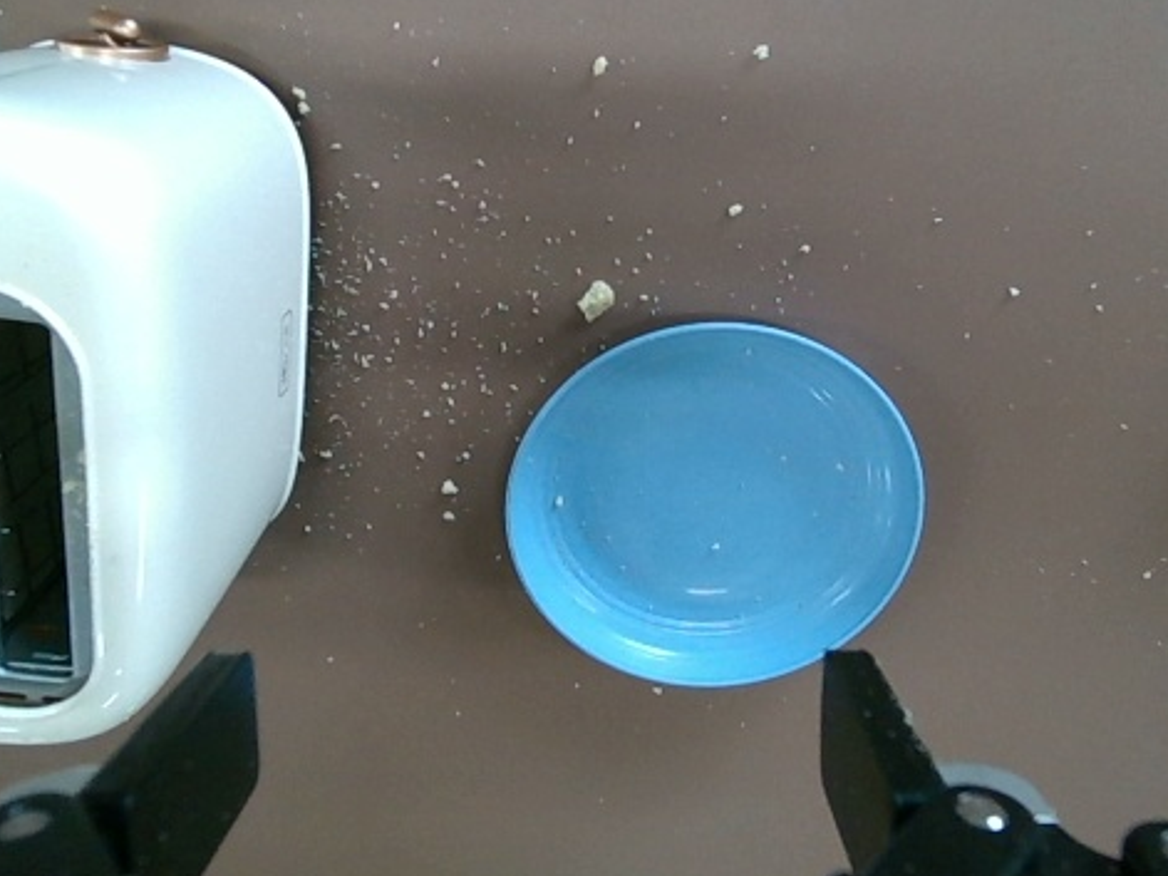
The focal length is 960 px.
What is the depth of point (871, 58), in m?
0.408
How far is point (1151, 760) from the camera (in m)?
0.539
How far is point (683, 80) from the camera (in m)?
0.411
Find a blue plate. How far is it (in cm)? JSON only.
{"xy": [720, 490], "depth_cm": 47.2}
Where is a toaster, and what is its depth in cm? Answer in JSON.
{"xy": [80, 224], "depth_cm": 26.8}
